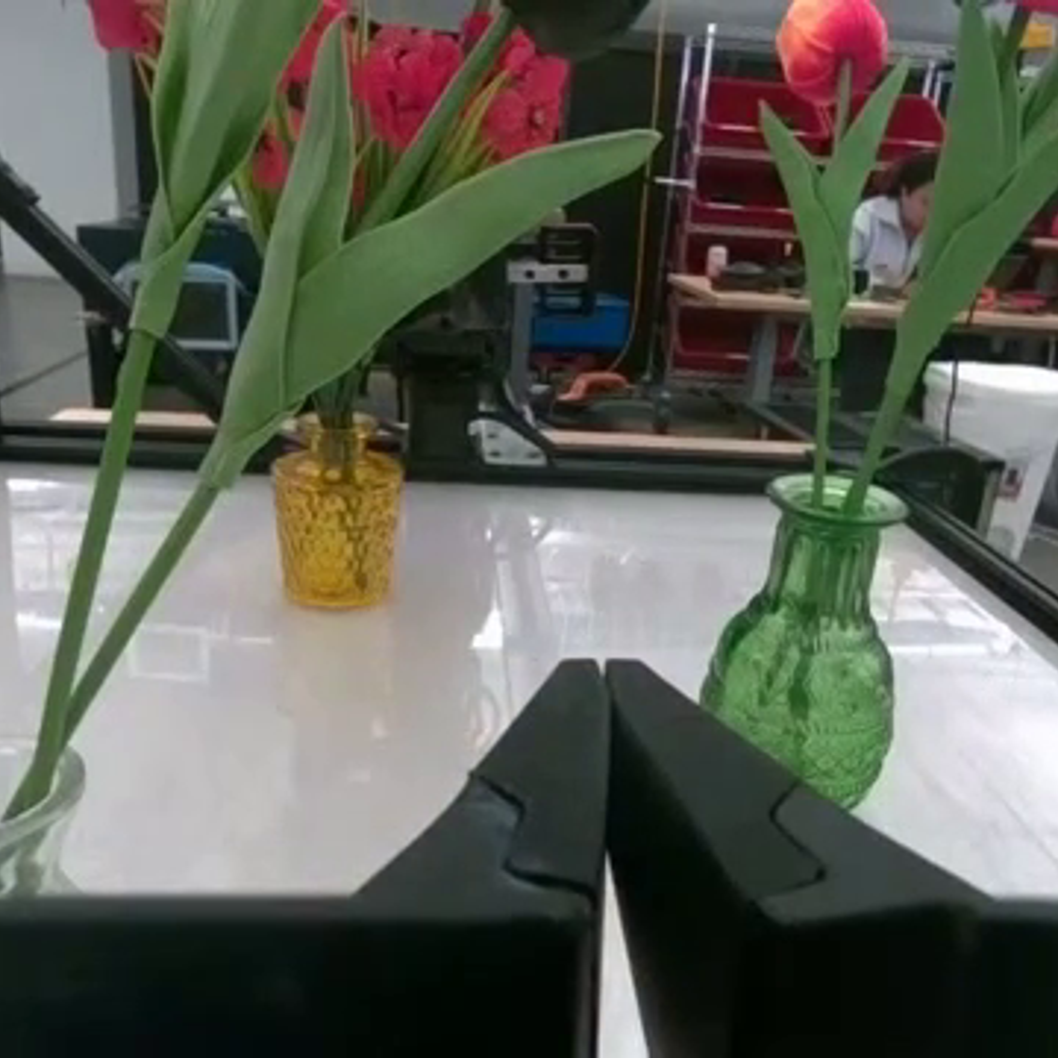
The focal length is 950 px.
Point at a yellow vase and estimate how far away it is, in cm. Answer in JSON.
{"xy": [339, 480], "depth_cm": 51.1}
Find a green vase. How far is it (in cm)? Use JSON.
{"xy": [800, 686], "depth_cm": 35.3}
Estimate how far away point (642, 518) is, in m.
0.705
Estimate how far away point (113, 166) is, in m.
4.829
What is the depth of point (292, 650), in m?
0.482
